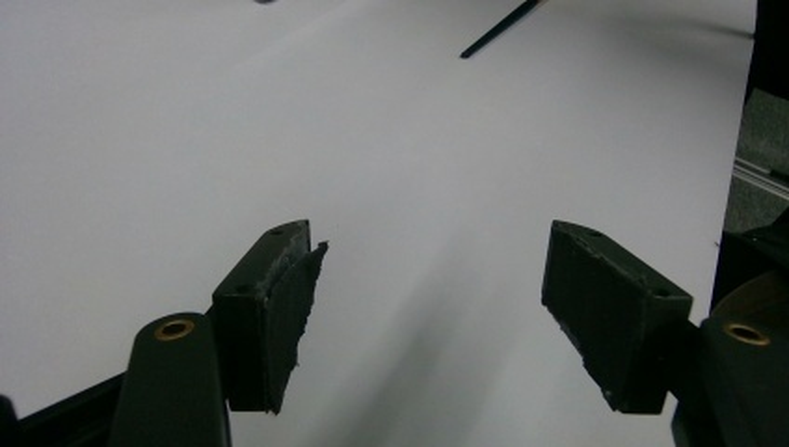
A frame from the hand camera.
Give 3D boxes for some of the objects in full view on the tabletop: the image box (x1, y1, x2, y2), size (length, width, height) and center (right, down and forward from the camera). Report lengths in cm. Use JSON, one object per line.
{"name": "small dark object", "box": [543, 222, 692, 413], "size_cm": [5.1, 1.1, 8.8], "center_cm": [5.2, 3.5, 12.5]}

